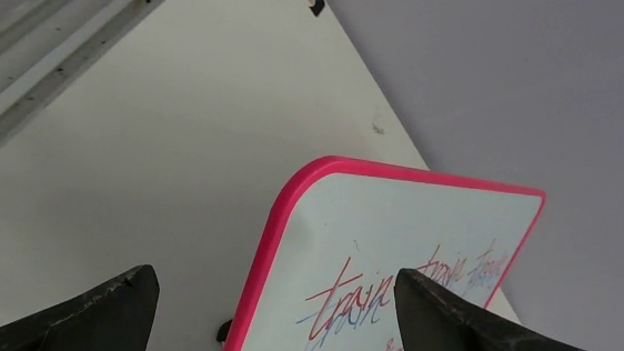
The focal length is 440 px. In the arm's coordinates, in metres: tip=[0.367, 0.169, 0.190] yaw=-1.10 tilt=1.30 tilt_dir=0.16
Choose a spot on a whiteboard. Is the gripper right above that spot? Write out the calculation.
Whiteboard: pixel (386, 237)
Where the gripper would land: (64, 307)
Offset right in the picture ≈ 0.091 m
Offset up in the picture ≈ 0.033 m
Picture right, in the arm's axes = (cos(yaw), sin(yaw)) = (cos(-1.10), sin(-1.10)) = (0.454, -0.891)
Picture up, in the arm's axes = (-sin(yaw), cos(yaw)) = (0.891, 0.454)
Move = offset right × picture right + offset up × picture up = 0.091 × (0.454, -0.891) + 0.033 × (0.891, 0.454) = (0.071, -0.066) m
Target = tip + move = (0.367, 0.169) + (0.071, -0.066) = (0.438, 0.103) m
Distance to move = √(0.071² + (-0.066)²) = 0.097 m
Lined up (within 0.02 m)? 0.097 ≥ 0.02, so no
